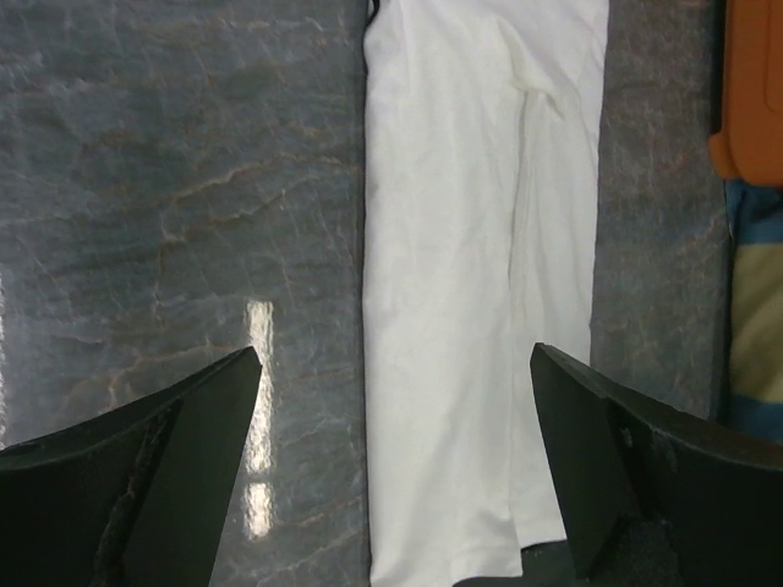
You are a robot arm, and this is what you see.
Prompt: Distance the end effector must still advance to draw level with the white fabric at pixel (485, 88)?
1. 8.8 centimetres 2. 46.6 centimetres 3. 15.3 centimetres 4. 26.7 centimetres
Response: 4.

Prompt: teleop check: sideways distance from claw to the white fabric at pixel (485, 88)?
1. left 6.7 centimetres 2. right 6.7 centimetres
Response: 2.

